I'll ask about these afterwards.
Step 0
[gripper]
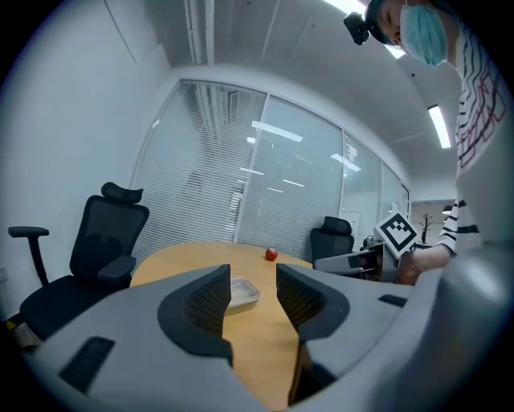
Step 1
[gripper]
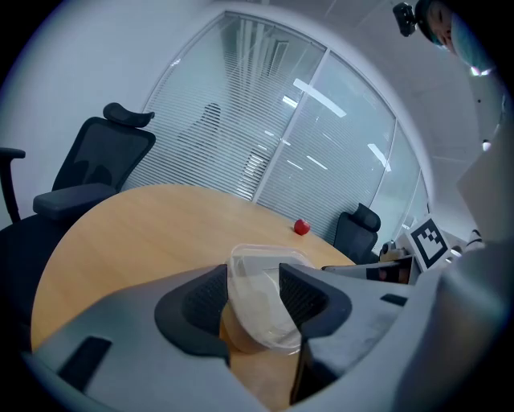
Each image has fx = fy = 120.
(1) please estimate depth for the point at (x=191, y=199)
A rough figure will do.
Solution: 39 centimeters
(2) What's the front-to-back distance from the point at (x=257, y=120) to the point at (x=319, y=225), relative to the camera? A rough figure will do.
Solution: 26 centimeters
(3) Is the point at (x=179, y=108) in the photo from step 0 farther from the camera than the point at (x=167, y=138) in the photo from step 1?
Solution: Yes
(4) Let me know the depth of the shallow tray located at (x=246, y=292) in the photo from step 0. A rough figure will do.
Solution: 35 centimeters
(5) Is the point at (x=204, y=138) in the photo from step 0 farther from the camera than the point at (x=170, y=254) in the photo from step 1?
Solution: Yes
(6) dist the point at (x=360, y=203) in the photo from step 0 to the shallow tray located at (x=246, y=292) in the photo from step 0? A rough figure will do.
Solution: 195 centimeters
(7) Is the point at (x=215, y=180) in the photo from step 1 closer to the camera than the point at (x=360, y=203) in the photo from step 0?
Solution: Yes
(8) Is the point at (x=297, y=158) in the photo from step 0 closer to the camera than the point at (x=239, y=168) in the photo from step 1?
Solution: No
